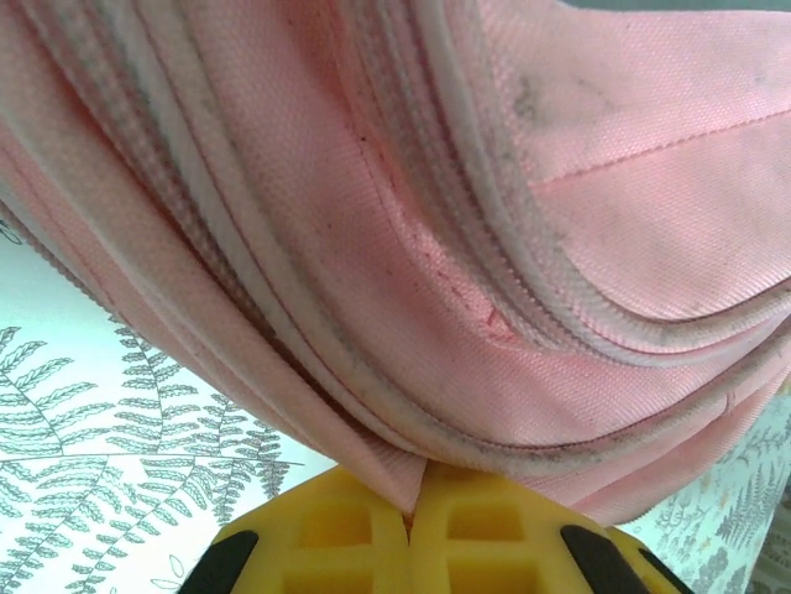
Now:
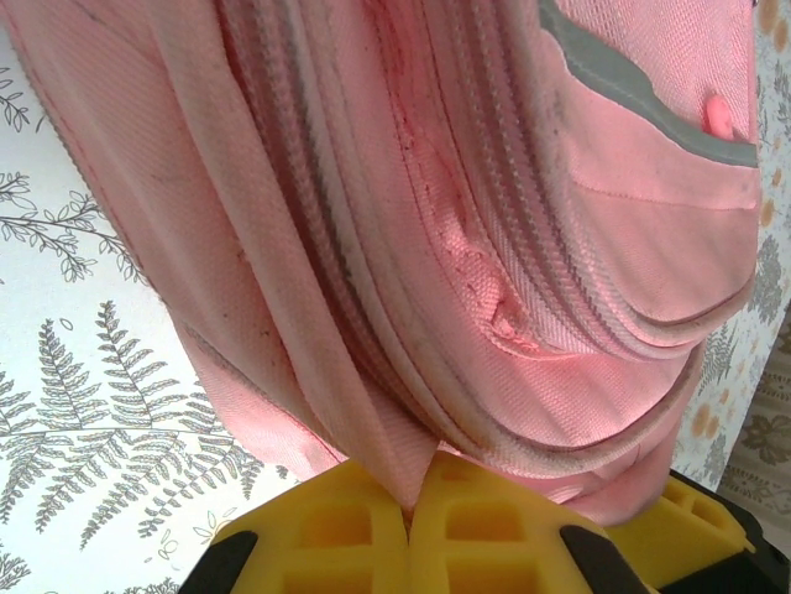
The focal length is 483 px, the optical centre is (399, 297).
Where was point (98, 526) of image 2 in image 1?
out of view
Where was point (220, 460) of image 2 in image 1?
[178, 488]
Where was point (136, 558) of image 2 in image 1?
out of view
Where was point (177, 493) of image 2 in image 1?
[119, 538]
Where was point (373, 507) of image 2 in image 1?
on the gripper
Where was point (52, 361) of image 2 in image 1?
out of view
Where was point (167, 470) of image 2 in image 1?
[98, 510]
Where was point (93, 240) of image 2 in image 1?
out of view
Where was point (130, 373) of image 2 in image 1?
[13, 378]
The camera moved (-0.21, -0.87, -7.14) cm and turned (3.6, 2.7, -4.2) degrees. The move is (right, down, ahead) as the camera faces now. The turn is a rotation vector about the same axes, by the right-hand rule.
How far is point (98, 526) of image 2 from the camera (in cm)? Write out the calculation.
In image 1: out of view, so can't triangulate
Depth by eye ≈ 19.6 cm
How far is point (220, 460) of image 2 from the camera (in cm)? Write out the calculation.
In image 1: (178, 488)
Lens distortion: small
Without the rotation = (178, 488) rotated by (-3.6, -2.7, 4.2) degrees = (128, 511)
Parallax in x = 128 − 220 = -92 px
Pixels from centre = 128 − 399 = -271 px
Depth = (focal length × move right − pixels from centre × move ahead) / parallax = (483 × (-0.21) − (-271) × (-7.14)) / (-92) = (-101.43 − 1934.94) / (-92) = -2036.37 / (-92) = 22.1 cm
